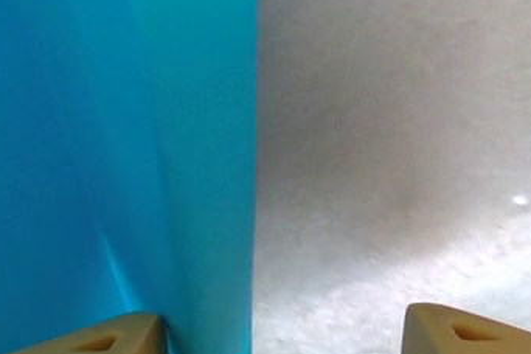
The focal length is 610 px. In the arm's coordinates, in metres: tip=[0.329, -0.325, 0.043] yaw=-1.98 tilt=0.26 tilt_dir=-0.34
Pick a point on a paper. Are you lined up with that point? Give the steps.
Paper: pixel (17, 55)
Where the gripper would land: (282, 265)
Offset right in the image ≈ -0.049 m
Offset up in the image ≈ 0.041 m
Image right, in the arm's axes = (cos(yaw), sin(yaw)) = (cos(-1.98), sin(-1.98)) = (-0.398, -0.917)
Image up, in the arm's axes = (-sin(yaw), cos(yaw)) = (0.917, -0.398)
Move = offset right × image right + offset up × image up = -0.049 × (-0.398, -0.917) + 0.041 × (0.917, -0.398) = (0.057, 0.029) m
Goal = tip + move = (0.329, -0.325) + (0.057, 0.029) = (0.386, -0.296) m
Length of the move = √(0.057² + 0.029²) = 0.064 m
Lined up (within 0.02 m)? 0.064 ≥ 0.02, so no
